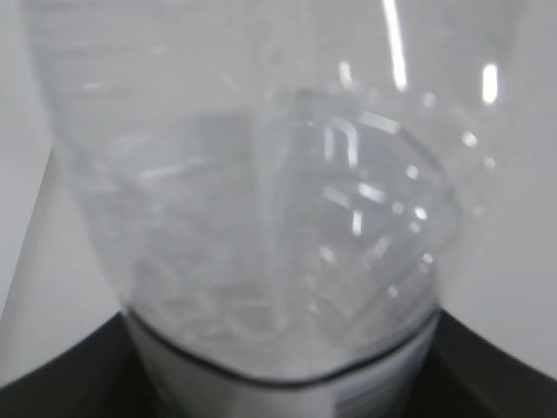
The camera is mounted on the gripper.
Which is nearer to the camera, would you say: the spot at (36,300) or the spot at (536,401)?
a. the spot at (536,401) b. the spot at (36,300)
a
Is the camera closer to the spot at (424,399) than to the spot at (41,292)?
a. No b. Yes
b
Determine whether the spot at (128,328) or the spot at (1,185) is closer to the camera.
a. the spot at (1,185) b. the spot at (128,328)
b
